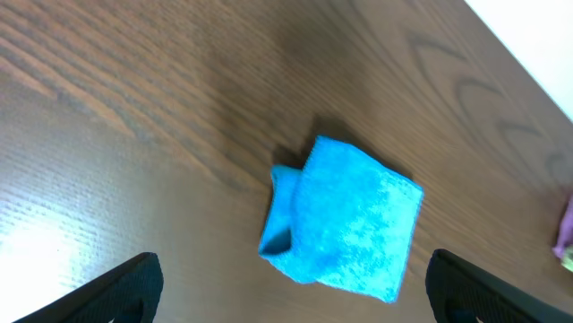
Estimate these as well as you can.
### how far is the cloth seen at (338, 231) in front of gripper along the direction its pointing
14.7cm

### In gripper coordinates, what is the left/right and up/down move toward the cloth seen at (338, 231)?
right by 4.7cm, then down by 10.8cm

